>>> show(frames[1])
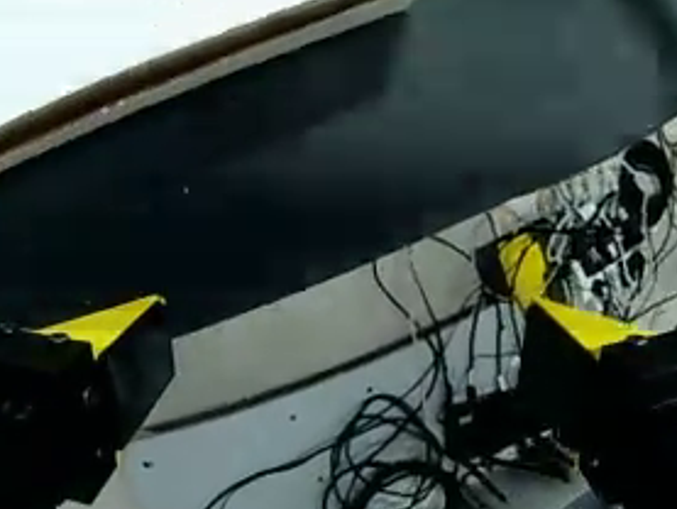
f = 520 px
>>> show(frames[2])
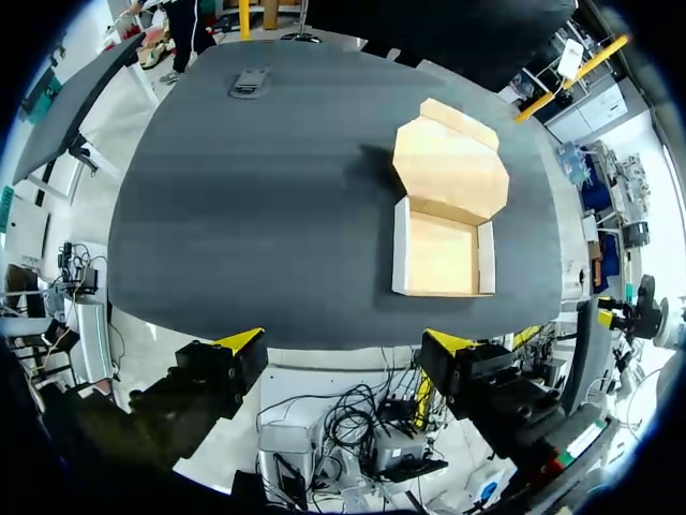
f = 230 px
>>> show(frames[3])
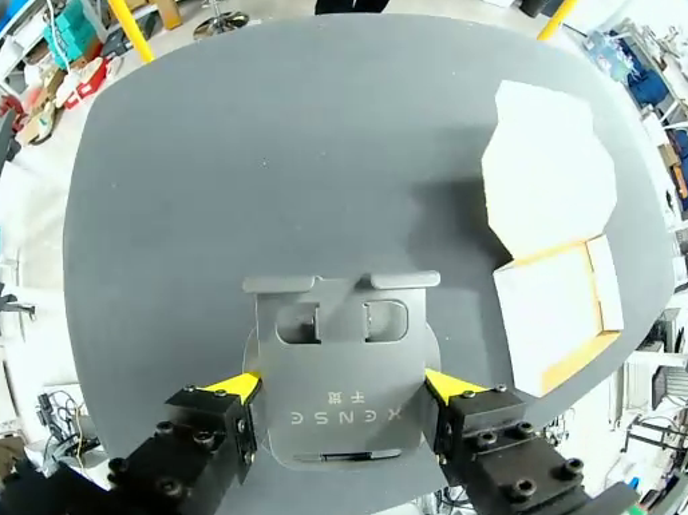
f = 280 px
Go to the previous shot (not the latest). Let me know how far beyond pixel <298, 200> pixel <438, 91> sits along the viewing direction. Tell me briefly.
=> 13.1 cm more distance.
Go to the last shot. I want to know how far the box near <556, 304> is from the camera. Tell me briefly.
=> Around 27.3 cm.
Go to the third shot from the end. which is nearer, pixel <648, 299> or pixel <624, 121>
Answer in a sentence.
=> That's pixel <624, 121>.
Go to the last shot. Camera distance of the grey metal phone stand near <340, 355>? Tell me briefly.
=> Around 8.9 cm.
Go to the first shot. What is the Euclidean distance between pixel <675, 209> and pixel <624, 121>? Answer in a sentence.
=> They're about 124.7 cm apart.
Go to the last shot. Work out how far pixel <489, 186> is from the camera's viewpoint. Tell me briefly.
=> Approximately 21.3 cm.
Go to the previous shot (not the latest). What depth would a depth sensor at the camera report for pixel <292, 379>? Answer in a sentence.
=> The camera is 87.9 cm from pixel <292, 379>.
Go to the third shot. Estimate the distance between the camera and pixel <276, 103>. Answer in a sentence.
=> That's 29.6 cm.
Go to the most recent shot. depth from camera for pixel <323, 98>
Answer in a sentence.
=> I'd estimate 30.2 cm.
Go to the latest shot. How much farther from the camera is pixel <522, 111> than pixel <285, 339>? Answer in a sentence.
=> My estimate is 11.5 cm.
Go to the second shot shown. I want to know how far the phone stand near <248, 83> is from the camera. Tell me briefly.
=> Depth: 32.7 cm.
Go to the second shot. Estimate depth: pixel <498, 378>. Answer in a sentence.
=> The depth is 5.4 cm.
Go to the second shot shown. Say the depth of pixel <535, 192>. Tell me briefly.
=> Approximately 49.7 cm.
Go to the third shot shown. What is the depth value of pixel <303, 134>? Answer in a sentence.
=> That's 29.0 cm.
